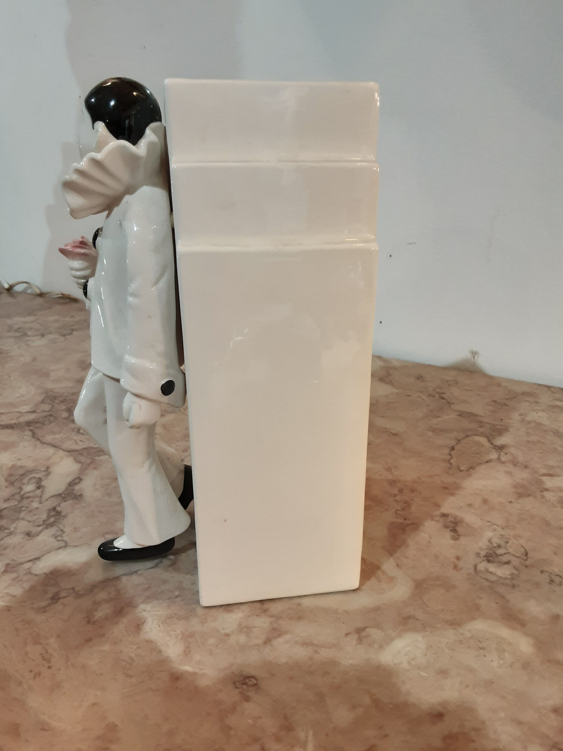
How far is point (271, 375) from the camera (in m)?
0.34
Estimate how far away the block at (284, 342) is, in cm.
39.2
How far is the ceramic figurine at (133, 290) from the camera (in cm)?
37.9
